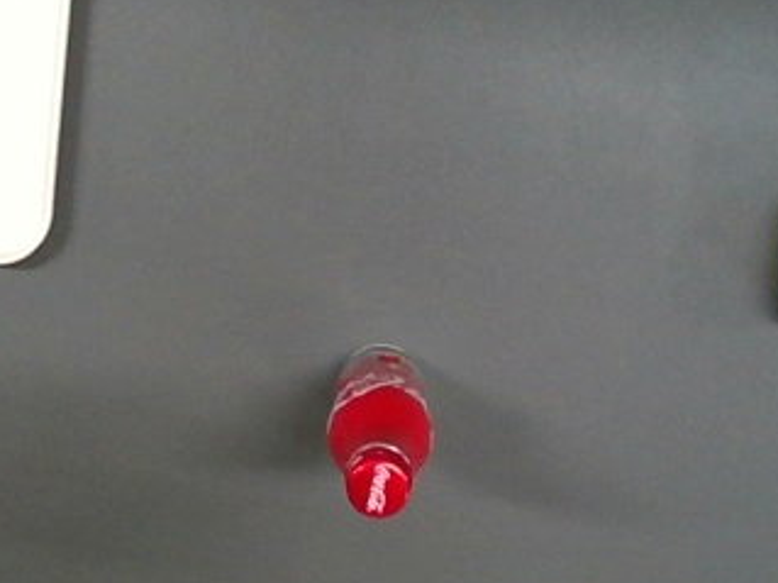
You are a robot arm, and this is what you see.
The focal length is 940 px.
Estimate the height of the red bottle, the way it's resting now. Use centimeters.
Around 18.9 cm

